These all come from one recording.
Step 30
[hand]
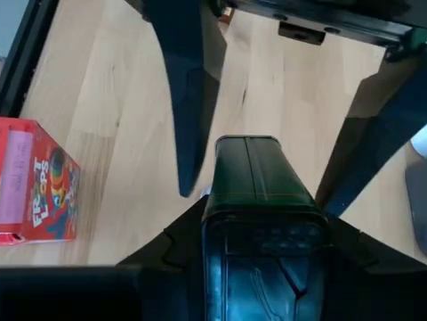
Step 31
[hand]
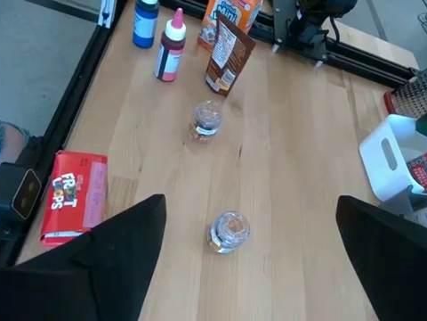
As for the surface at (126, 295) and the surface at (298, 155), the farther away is the surface at (298, 155).
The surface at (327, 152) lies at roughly five hundred five millimetres from the camera.
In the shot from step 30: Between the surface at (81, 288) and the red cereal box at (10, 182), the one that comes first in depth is the surface at (81, 288).
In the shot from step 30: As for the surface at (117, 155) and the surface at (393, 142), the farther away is the surface at (117, 155).
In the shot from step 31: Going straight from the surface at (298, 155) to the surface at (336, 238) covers one hundred forty-three millimetres.
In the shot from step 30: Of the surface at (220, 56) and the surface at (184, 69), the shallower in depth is the surface at (184, 69).
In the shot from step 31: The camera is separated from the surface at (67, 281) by fifty-three millimetres.
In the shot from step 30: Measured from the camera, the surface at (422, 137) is three hundred seventy-two millimetres away.
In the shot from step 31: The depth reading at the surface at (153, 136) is four hundred seventeen millimetres.
